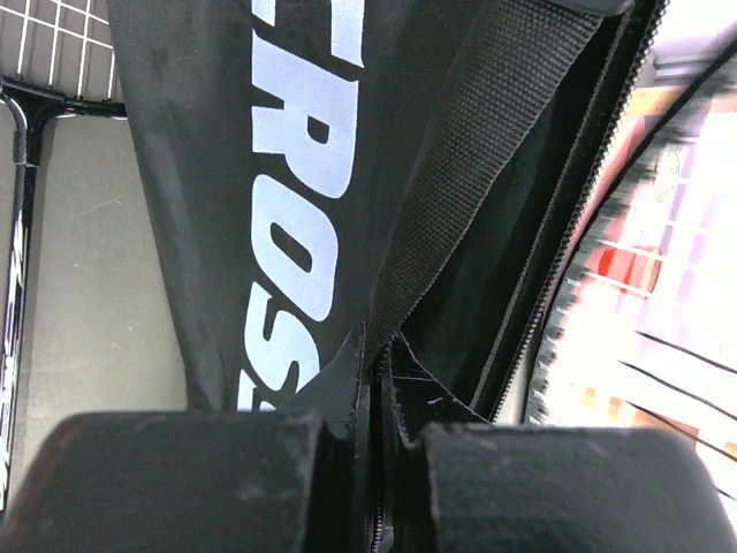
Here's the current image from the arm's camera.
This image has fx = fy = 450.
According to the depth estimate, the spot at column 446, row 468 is 1.2 inches from the camera.
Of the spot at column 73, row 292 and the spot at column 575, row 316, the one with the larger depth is the spot at column 575, row 316.
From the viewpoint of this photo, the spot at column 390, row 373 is 3.9 inches away.
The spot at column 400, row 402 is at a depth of 3.3 inches.
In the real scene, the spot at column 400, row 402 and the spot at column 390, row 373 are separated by 0.6 inches, point to point.
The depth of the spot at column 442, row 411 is 3.1 inches.
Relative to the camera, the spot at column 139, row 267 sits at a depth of 8.7 inches.
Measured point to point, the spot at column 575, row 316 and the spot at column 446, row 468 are 22.9 inches apart.
